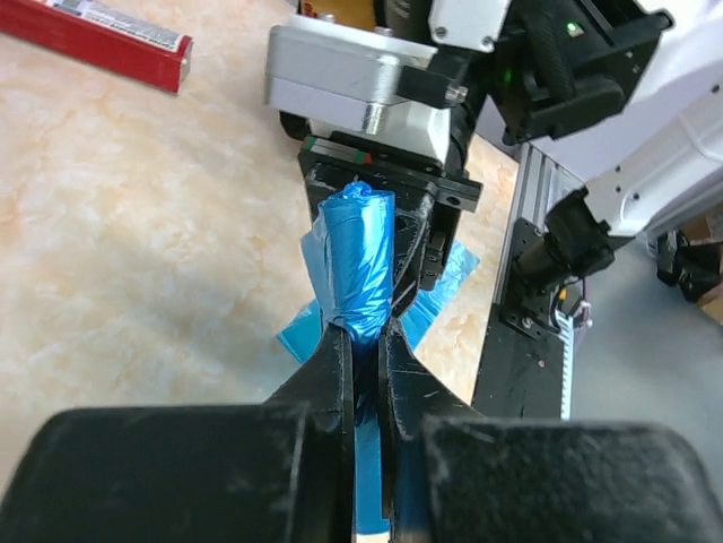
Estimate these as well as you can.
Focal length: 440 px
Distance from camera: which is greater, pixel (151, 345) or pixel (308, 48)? pixel (151, 345)
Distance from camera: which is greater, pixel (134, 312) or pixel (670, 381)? pixel (670, 381)
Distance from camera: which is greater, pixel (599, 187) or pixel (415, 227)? pixel (599, 187)
